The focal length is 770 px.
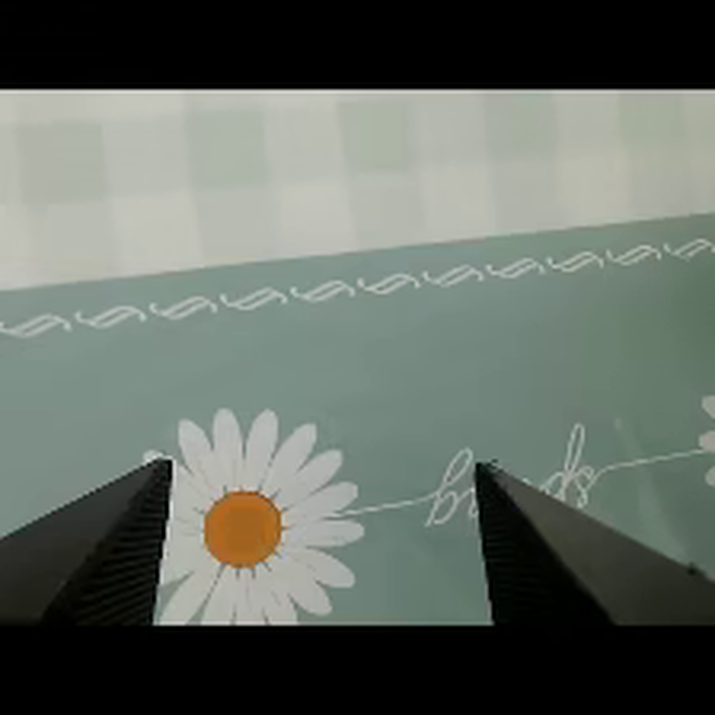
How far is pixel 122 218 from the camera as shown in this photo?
37.2 cm

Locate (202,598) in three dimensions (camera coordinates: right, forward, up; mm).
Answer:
(-63, 370, -111)

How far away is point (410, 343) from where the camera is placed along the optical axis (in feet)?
1.300

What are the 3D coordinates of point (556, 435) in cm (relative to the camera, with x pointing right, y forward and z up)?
(12.0, 41.0, -3.5)

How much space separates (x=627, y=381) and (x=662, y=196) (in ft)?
0.348

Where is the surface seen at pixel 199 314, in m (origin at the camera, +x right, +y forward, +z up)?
(-0.066, 0.376, 0.027)

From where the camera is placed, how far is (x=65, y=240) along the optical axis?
1.202 ft

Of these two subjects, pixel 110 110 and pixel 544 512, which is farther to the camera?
pixel 110 110

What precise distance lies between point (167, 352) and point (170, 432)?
0.039 meters

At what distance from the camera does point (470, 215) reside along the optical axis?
0.406 m

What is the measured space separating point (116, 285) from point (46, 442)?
81 millimetres

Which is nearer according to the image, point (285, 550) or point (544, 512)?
point (544, 512)

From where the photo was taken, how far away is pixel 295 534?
0.380 metres

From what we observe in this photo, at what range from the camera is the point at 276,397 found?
381mm

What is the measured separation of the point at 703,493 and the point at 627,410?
0.213 ft

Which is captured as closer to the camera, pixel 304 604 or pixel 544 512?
pixel 544 512

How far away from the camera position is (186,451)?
1.217 feet

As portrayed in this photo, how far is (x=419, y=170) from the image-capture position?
0.401 m

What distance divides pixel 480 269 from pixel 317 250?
0.088 meters

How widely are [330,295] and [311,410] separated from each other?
59mm

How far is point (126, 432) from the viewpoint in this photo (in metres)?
0.367
